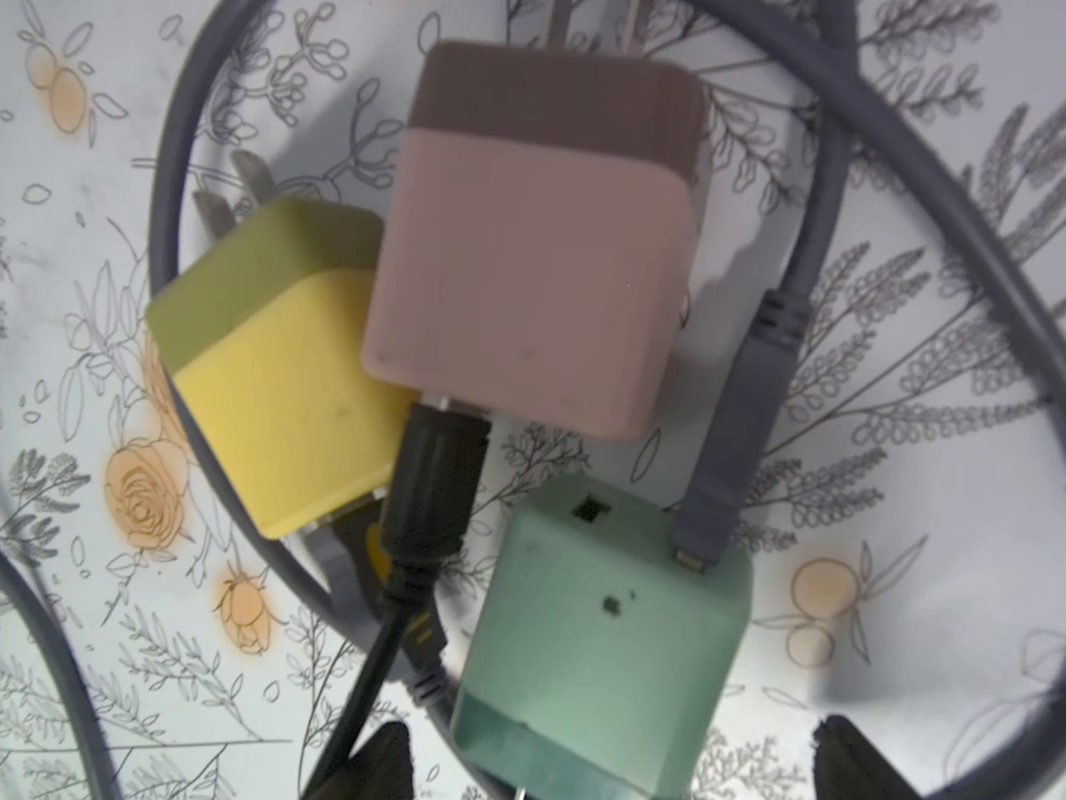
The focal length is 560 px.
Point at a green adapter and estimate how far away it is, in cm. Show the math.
Position in the image: (608, 634)
Edge pixels: (481, 617), (718, 702)
Size in pixels = √((718 - 481)² + (702 - 617)²) = 252 px
True size ≈ 3.8 cm
Depth = focal length · true size / size in pixels = 560 · 3.8 / 252 = 8.4 cm
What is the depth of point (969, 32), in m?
0.080
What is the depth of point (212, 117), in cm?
11.9
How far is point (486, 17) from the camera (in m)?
0.099
